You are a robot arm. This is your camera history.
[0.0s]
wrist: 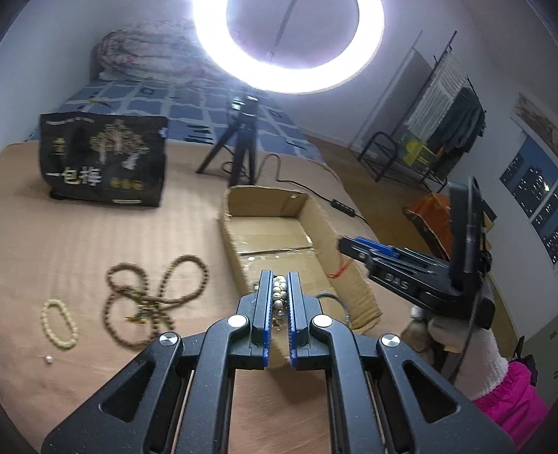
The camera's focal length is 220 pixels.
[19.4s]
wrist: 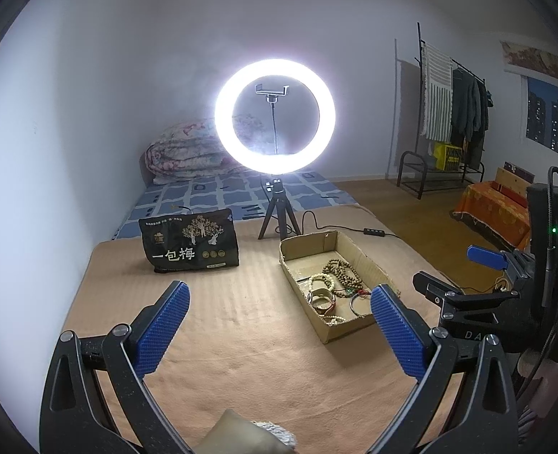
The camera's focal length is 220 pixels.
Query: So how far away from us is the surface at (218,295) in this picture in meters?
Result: 0.459 m
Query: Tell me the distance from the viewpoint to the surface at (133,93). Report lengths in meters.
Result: 0.853 m
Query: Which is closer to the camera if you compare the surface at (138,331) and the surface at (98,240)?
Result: the surface at (138,331)
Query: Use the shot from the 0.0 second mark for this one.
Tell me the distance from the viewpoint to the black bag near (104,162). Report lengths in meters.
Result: 0.241 m
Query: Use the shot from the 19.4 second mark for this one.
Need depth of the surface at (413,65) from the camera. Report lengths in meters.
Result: 1.602 m
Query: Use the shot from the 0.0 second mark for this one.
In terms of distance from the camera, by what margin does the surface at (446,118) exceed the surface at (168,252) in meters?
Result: 1.328 m
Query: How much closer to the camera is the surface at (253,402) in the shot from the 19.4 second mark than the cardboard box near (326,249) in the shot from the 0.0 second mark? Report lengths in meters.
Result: 0.118 m
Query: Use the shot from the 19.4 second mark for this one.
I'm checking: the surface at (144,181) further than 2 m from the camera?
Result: no
